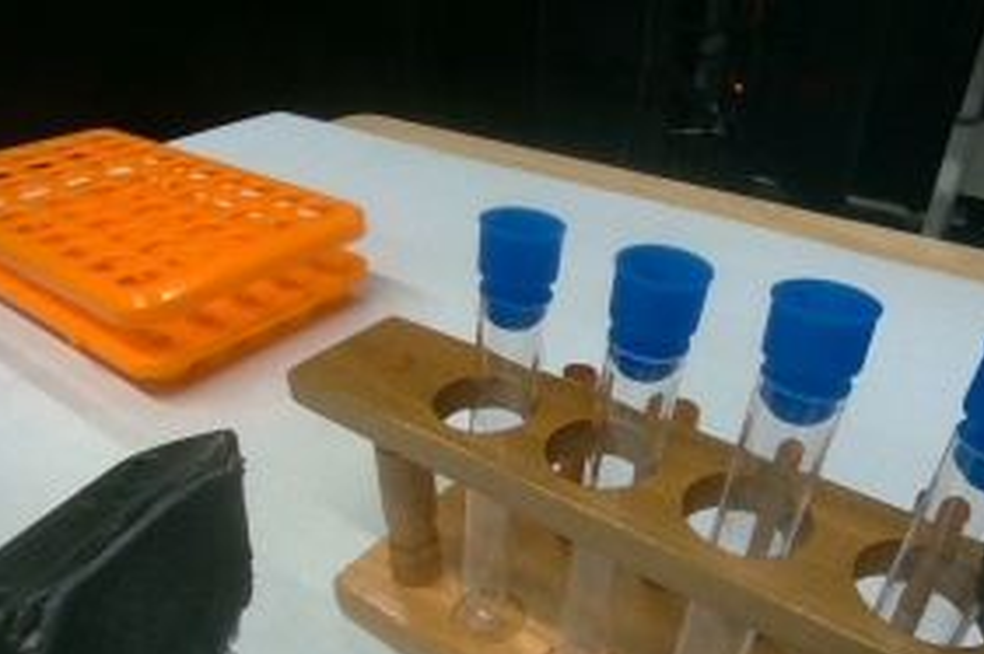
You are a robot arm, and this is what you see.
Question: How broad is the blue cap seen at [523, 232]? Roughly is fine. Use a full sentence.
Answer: To fit around the blue cap seen at [523, 232], the fingers should spread 14 mm.

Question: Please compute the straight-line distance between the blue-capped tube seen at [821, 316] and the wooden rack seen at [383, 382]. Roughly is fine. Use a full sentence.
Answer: From the blue-capped tube seen at [821, 316] to the wooden rack seen at [383, 382] it is 96 mm.

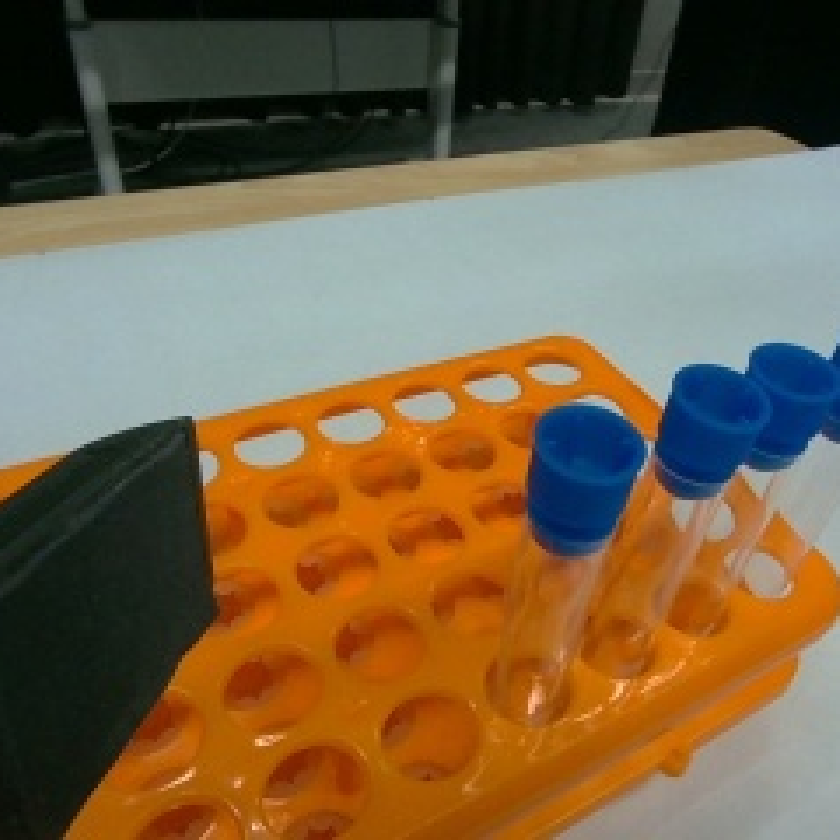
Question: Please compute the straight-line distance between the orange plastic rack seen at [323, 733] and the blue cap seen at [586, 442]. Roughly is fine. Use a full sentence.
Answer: From the orange plastic rack seen at [323, 733] to the blue cap seen at [586, 442] it is 78 mm.

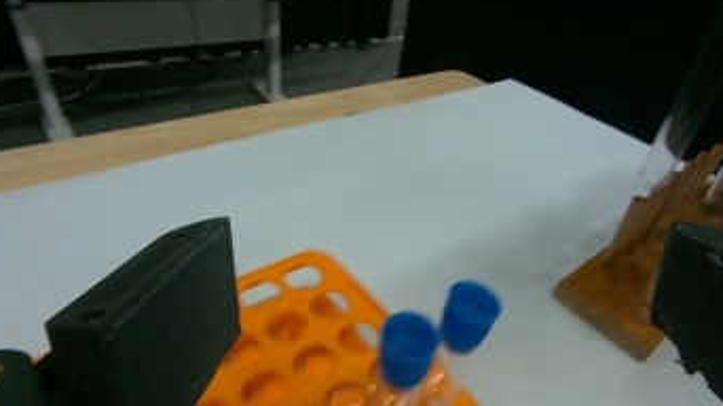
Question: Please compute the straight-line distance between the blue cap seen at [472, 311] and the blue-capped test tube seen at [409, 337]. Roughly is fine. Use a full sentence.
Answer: From the blue cap seen at [472, 311] to the blue-capped test tube seen at [409, 337] it is 22 mm.

